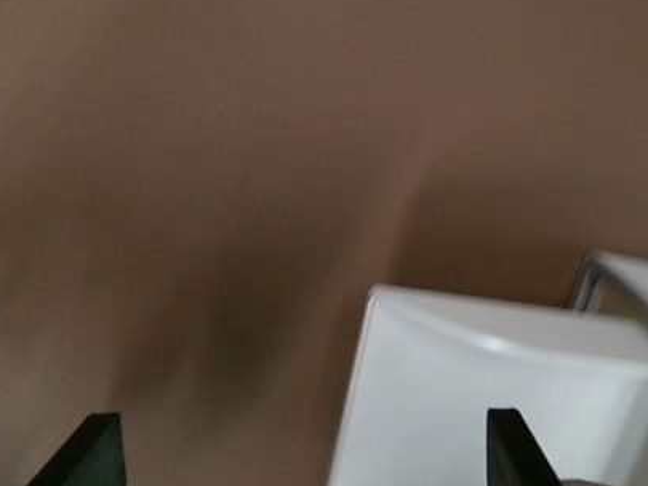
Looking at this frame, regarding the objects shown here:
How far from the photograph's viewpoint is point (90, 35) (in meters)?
0.373

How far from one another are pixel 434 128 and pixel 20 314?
1.029ft

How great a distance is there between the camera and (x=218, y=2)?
1.208 feet

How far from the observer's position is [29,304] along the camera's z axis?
17.31 inches

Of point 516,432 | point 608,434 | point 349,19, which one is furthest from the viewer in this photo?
point 608,434

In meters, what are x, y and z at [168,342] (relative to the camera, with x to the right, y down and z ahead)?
(-0.111, 0.071, 0.456)

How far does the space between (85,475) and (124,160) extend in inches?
11.81

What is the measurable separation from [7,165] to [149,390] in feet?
0.620

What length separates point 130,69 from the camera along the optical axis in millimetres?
381

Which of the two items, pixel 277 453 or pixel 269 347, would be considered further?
pixel 277 453

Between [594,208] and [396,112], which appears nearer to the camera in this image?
[396,112]

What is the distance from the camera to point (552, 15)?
1.240 ft

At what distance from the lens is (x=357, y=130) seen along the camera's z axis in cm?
40.2

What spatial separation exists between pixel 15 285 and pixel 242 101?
20.3cm

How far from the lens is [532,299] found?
1.496 ft

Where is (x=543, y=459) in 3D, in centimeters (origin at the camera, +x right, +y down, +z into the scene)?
(4.4, 4.3, 12.4)

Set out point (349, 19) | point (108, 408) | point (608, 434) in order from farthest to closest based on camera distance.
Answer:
point (108, 408)
point (608, 434)
point (349, 19)

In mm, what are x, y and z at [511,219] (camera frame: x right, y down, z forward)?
(132, -17, 431)

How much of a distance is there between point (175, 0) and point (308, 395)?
29.5cm

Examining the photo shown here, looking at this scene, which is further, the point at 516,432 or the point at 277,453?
the point at 277,453

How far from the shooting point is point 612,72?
393 mm

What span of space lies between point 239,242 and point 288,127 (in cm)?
8.7

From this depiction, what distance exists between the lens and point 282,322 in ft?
1.488
